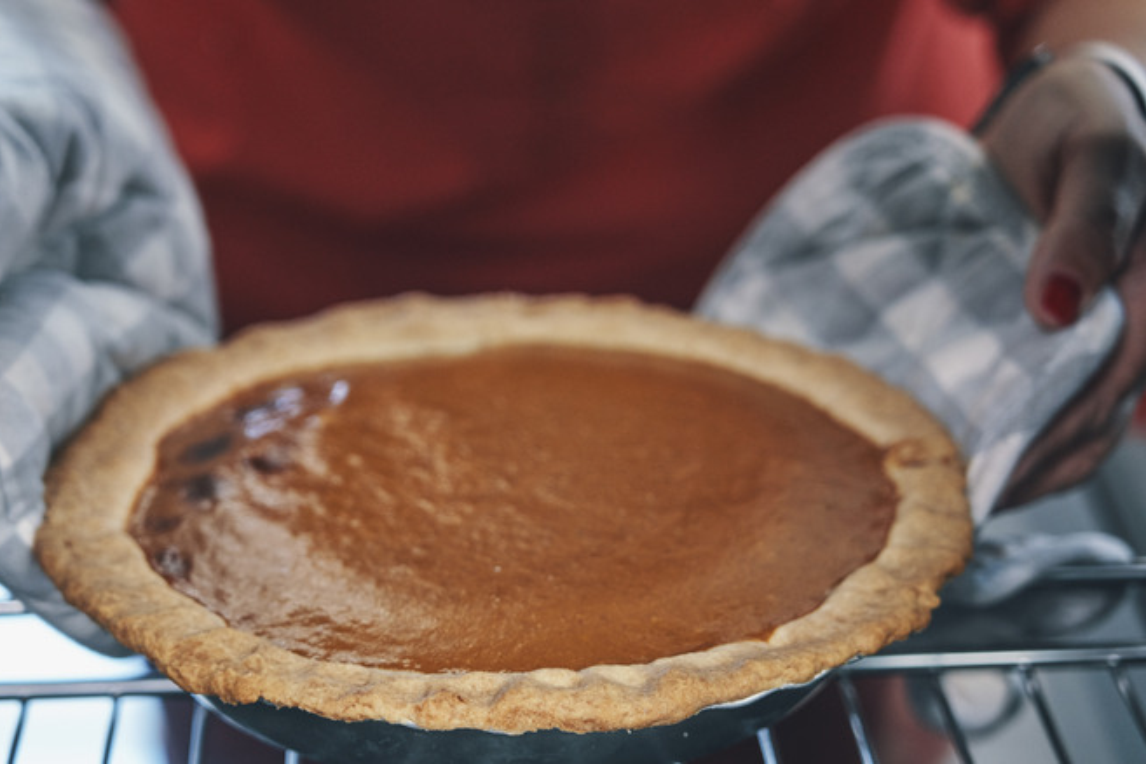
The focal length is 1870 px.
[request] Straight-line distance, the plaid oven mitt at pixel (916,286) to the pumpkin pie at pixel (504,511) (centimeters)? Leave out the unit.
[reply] 17.4
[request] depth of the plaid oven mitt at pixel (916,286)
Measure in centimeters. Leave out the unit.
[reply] 60.2
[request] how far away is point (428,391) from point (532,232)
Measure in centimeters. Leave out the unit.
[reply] 14.6
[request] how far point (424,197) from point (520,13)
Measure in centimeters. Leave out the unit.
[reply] 8.1
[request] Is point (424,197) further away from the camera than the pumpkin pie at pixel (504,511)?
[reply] yes
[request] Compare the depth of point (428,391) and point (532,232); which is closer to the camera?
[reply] point (428,391)
